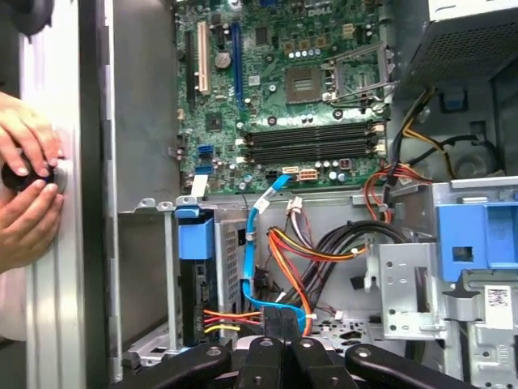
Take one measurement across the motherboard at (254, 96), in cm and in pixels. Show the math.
Physical size ≈ 24.9 cm
Edges: (178, 96), (383, 96)
Size in pixels = 383 - 178 = 205 px
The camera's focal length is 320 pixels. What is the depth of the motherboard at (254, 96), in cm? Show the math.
Depth = focal length · physical size / size in pixels = 320 · 24.9 / 205 = 38.9 cm
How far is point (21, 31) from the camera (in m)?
0.497
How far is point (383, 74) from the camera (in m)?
0.332
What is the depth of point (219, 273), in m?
0.251
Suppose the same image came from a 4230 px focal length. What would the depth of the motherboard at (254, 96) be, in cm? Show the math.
Depth = focal length · physical size / size in pixels = 4230 · 24.9 / 205 = 513.8 cm
